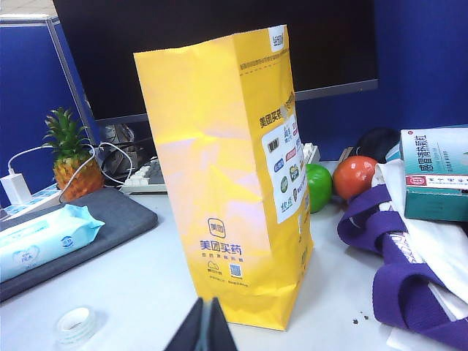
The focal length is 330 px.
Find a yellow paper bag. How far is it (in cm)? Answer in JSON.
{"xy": [218, 95], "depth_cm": 25.7}
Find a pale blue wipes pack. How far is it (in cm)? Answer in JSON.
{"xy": [33, 243], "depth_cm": 49.9}
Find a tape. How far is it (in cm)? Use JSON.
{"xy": [77, 325], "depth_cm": 40.3}
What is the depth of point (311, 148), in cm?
68.0
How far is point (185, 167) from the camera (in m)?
0.298
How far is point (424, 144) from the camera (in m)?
0.419
